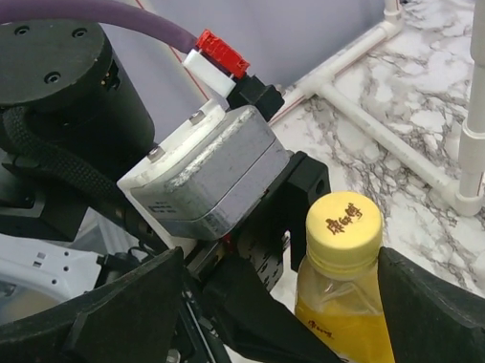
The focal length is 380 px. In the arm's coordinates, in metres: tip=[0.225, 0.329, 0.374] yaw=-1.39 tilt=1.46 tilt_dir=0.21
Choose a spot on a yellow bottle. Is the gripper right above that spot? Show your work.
Yellow bottle: pixel (350, 359)
Going straight down, the gripper lands at: (279, 257)
Error right in the picture ≈ 0.011 m
Error up in the picture ≈ -0.023 m
Picture right, in the arm's axes = (cos(yaw), sin(yaw)) = (cos(-1.39), sin(-1.39)) = (0.180, -0.984)
Picture up, in the arm's axes = (-sin(yaw), cos(yaw)) = (0.984, 0.180)
Move = error right · picture right + error up · picture up = 0.011 · (0.180, -0.984) + (-0.023) · (0.984, 0.180) = (-0.021, -0.015) m
New position = tip + move = (0.225, 0.329) + (-0.021, -0.015) = (0.204, 0.314) m
Distance to move = √((-0.021)² + (-0.015)²) = 0.026 m
Lined up (within 0.02 m)? 0.026 ≥ 0.02, so no
